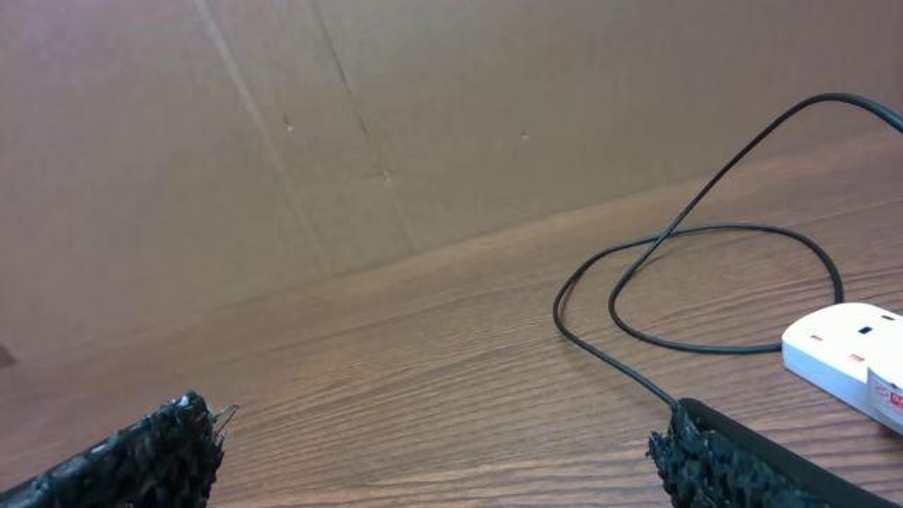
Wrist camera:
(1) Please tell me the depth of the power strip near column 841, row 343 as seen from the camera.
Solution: 10.5 inches.
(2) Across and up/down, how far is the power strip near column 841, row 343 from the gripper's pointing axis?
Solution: 9.1 inches to the right, 3.5 inches down.
